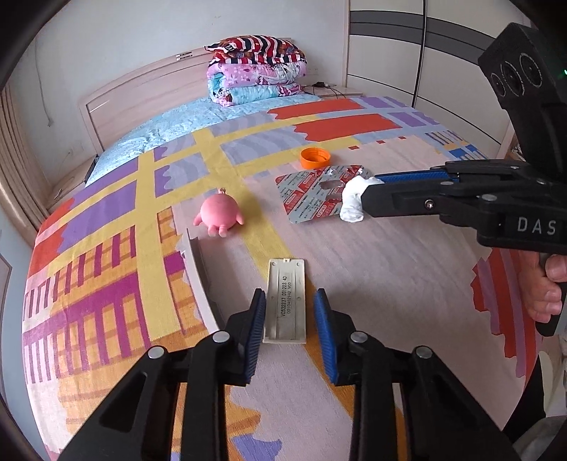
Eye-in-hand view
- Depth check: which is nearer the camera, the spot at pixel column 348, row 250 or the spot at pixel column 435, row 146?
- Between the spot at pixel column 348, row 250 and the spot at pixel column 435, row 146, the one closer to the camera is the spot at pixel column 348, row 250.
- Is the gap between the camera and the spot at pixel column 472, row 292 smaller than 26 cm? (Y/N)
- Y
- So how far away from us is the spot at pixel column 422, row 148 in this picture?
- The camera is separated from the spot at pixel column 422, row 148 by 25.0 cm.
- How far from the spot at pixel column 462, row 245 is the spot at pixel column 348, row 250?
- The segment joining the spot at pixel column 348, row 250 and the spot at pixel column 462, row 245 has a length of 11.5 cm.
- What's the distance between the spot at pixel column 151, row 217 and the spot at pixel column 422, row 148?
- Between the spot at pixel column 151, row 217 and the spot at pixel column 422, row 148, the distance is 34.8 cm.
- What depth does the camera see the spot at pixel column 462, row 245 at?
- The spot at pixel column 462, row 245 has a depth from the camera of 15.0 cm.
